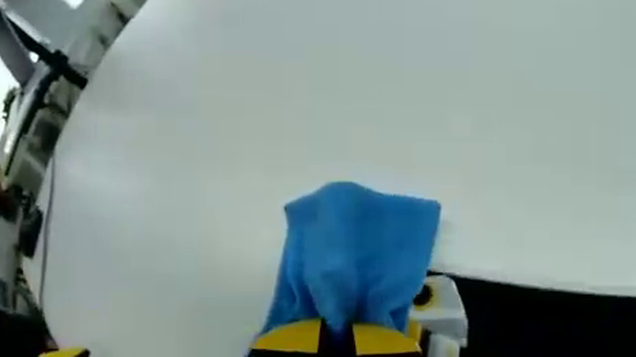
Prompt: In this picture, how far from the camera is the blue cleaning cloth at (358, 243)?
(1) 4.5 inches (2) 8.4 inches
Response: (1) 4.5 inches

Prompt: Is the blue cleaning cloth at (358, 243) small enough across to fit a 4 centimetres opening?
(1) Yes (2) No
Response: (2) No

